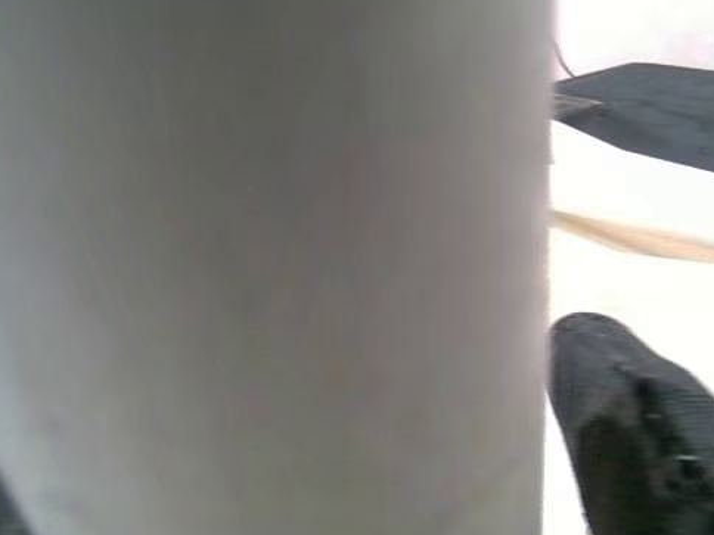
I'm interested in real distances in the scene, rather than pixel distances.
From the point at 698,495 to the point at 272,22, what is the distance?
0.06 metres

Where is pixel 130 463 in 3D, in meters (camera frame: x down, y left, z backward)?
(0.016, 0.019, -0.049)

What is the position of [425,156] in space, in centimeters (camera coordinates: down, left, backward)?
(-0.9, -0.5, -4.8)

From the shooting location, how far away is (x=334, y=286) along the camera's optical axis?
0.158 ft

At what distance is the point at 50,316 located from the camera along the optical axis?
4.5 cm

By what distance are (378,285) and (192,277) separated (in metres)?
0.01

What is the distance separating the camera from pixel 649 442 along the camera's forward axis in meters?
0.07

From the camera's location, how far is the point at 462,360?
5.3 cm

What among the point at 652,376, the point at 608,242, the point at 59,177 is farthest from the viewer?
the point at 608,242

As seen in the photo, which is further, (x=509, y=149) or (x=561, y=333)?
(x=561, y=333)

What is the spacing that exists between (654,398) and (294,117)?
52mm

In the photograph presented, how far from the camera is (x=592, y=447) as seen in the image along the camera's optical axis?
7.3 cm

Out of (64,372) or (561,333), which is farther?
(561,333)

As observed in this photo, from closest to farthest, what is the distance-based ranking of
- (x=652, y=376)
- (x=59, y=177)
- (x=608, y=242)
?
1. (x=59, y=177)
2. (x=652, y=376)
3. (x=608, y=242)

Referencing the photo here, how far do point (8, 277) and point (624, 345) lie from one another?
72 millimetres

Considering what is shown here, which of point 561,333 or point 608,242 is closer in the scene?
point 561,333

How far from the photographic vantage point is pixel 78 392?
47 millimetres

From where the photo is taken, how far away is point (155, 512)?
0.05 metres

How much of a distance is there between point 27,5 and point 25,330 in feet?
0.08

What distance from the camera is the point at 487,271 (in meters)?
0.05

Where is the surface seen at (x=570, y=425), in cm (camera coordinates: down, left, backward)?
(2.1, -2.8, -7.9)

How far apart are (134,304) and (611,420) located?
5.5 cm

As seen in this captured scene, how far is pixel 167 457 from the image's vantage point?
0.160 feet
